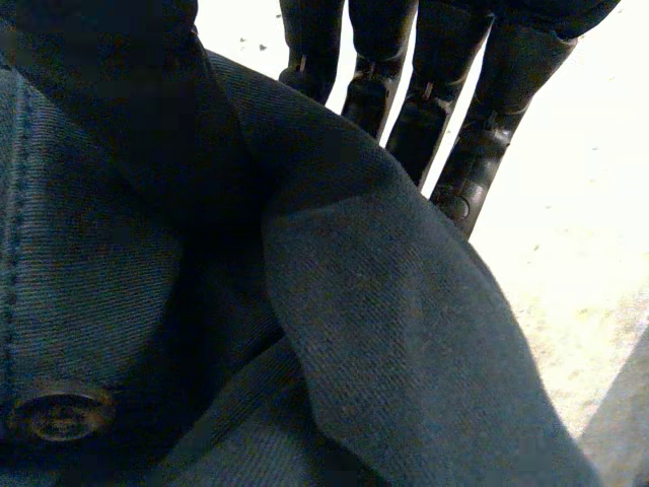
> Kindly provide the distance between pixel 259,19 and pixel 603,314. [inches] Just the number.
31.8
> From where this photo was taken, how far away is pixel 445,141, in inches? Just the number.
22.5
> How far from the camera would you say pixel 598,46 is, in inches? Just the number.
23.9
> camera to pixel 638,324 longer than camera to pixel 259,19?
Yes
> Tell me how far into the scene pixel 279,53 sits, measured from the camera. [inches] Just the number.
18.6
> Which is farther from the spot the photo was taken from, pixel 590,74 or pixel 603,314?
pixel 603,314
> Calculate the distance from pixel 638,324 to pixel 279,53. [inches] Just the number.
34.5
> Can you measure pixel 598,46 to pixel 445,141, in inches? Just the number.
11.6
